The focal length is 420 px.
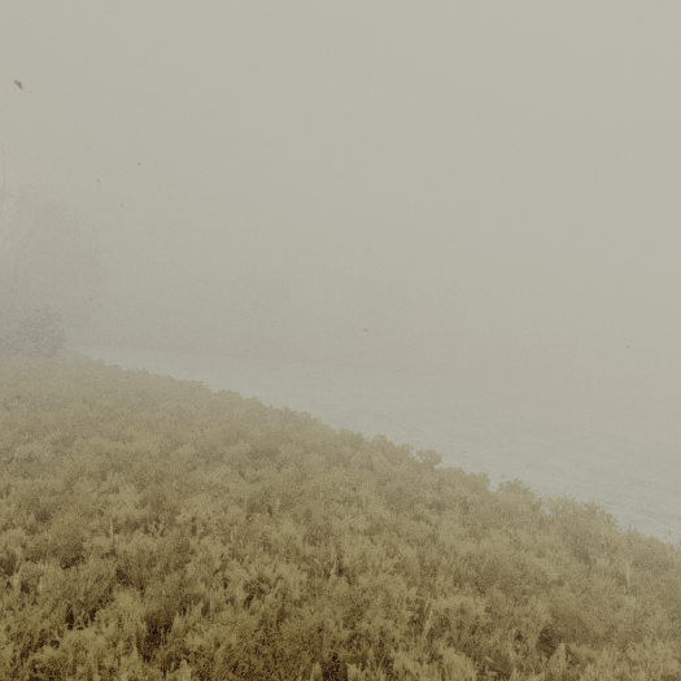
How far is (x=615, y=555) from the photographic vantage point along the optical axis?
694 centimetres

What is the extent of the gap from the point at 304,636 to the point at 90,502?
13.8 feet

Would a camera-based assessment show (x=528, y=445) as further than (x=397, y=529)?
Yes

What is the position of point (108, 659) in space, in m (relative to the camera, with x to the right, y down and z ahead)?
(-1.90, 2.61, 3.27)

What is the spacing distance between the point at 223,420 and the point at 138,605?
32.1 feet

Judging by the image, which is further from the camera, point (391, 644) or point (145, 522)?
point (145, 522)

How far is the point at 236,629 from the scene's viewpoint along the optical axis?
3.81m

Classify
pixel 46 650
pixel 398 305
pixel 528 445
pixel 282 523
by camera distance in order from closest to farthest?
pixel 46 650 → pixel 282 523 → pixel 528 445 → pixel 398 305

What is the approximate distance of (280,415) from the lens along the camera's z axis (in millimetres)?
15425

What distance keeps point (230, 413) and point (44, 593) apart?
422 inches

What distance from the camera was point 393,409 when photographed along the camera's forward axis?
23.5 meters

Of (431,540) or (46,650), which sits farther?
(431,540)

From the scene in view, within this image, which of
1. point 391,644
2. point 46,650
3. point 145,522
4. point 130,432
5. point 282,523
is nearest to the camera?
point 46,650

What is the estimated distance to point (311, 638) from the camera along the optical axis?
3.96m

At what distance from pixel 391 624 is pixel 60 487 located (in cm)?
563

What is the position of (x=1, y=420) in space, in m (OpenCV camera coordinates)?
(-8.30, 1.99, 9.60)

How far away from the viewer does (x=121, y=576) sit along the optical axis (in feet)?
16.6

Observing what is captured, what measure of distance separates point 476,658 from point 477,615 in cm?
39

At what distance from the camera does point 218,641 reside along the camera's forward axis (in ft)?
12.3

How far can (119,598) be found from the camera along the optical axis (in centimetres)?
416

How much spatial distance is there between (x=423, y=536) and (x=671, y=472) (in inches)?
542

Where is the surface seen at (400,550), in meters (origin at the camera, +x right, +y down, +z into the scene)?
(0.78, 2.83, 5.66)
